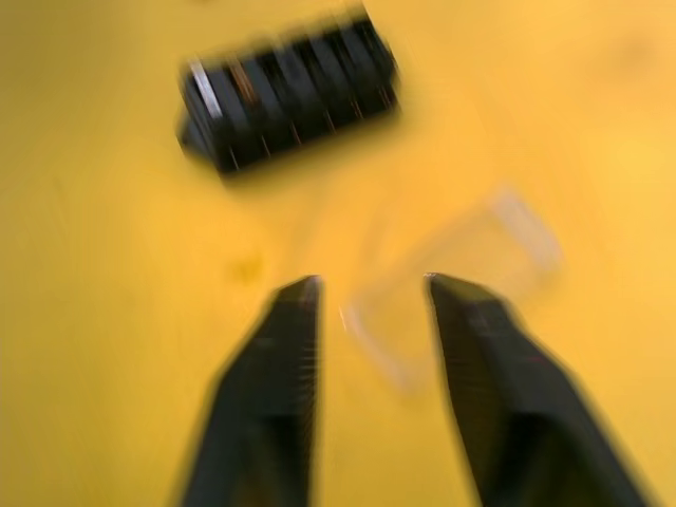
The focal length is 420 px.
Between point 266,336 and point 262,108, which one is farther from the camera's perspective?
point 262,108

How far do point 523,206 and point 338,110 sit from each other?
0.303 ft

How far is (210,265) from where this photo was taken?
174 mm

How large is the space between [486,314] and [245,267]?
0.395 feet

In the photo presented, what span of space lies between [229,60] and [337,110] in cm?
5.1

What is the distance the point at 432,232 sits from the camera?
176mm

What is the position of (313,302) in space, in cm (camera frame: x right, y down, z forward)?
(-0.5, 1.1, 8.4)

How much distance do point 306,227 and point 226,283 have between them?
0.041 metres

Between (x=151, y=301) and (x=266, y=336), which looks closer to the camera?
(x=266, y=336)

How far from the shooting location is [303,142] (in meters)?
0.189

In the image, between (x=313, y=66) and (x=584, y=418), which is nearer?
(x=584, y=418)

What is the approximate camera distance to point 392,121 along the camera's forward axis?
202 mm

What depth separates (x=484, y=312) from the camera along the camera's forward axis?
73mm

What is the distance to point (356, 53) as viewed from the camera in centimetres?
18.5

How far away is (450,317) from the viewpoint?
84 millimetres

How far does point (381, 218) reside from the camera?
0.594 ft

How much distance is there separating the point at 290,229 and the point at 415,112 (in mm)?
87

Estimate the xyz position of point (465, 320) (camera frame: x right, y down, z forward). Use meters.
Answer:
(0.023, 0.013, 0.074)

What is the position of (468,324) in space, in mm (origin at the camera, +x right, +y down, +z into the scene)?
(23, 13, 73)

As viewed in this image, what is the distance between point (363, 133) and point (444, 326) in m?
0.131

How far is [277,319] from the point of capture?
2.98 inches
